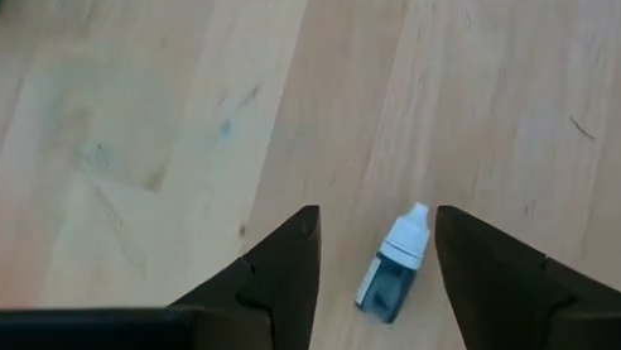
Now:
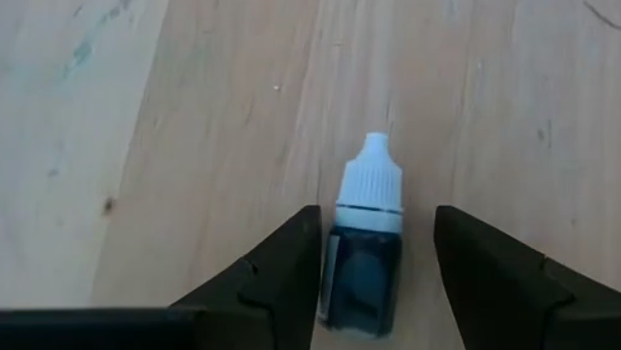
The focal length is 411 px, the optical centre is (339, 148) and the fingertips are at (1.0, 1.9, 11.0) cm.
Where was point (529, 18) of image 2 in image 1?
[529, 125]
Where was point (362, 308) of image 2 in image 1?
[382, 305]
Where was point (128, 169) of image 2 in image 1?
[254, 208]
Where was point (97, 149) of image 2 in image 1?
[235, 193]
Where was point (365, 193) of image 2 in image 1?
[403, 240]
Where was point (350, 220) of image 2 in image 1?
[390, 253]
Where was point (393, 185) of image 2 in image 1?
[421, 241]
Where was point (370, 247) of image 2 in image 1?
[395, 272]
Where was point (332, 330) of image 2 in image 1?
[361, 311]
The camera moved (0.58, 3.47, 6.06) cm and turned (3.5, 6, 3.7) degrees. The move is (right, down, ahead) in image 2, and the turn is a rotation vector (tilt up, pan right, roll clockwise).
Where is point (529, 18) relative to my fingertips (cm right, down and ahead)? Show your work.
In image 1: (529, 125)
Lens distortion: small
Without the rotation = (529, 125) rotated by (-3.5, -6, -3.7) degrees = (478, 140)
Shift in y = 140 - 18 = 122 px
Pixels from centre = 140 - 148 = -8 px
Depth = (focal length × move down - pixels from centre × move ahead) / shift = (411 × 3.47 - (-8) × 6.06) / 122 = (1426.17 - (-48.48)) / 122 = 1474.65 / 122 = 12.1 cm
Right of the camera = (x - centre x) × depth / focal length = (529 - 339) × 12.1 / 411 = 5.6 cm
Down from the camera = (y - centre y) × depth / focal length = (18 - 148) × 12.1 / 411 = -3.8 cm
From the fingertips = (right, down, depth) - fingertips = (5.6, -3.8, 12.1) - (1.0, 1.9, 11.0) = (4.6, -5.7, 1.1) cm
Between the fingers? no
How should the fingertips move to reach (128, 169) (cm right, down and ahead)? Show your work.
In image 1: (254, 208)
Lens distortion: small
Without the rotation = (254, 208) rotated by (-3.5, -6, -3.7) degrees = (212, 243)
Shift in x = 212 - 128 = 84 px
Pixels from centre = 212 - 339 = -127 px
Depth = (focal length × move right - pixels from centre × move ahead) / shift = (411 × 0.58 - (-127) × 6.06) / 84 = (238.38 - (-769.62)) / 84 = 1008 / 84 = 12.0 cm
Right of the camera = (x - centre x) × depth / focal length = (128 - 339) × 12.0 / 411 = -6.2 cm
Down from the camera = (y - centre y) × depth / focal length = (169 - 148) × 12.0 / 411 = 0.6 cm
From the fingertips = (right, down, depth) - fingertips = (-6.2, 0.6, 12.0) - (1.0, 1.9, 11.0) = (-7.2, -1.3, 1.0) cm
Between the fingers? no
